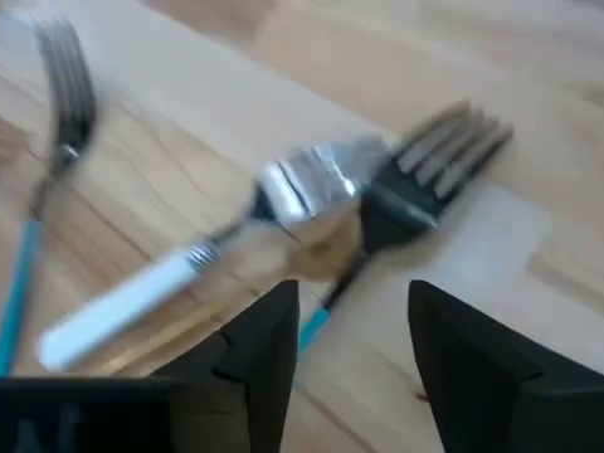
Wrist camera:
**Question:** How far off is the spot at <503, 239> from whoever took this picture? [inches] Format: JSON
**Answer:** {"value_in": 5}

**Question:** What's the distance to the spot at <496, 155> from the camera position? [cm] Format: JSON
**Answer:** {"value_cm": 14}

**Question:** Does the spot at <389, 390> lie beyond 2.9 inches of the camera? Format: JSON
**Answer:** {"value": true}

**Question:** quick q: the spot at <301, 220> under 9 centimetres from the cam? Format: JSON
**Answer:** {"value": false}

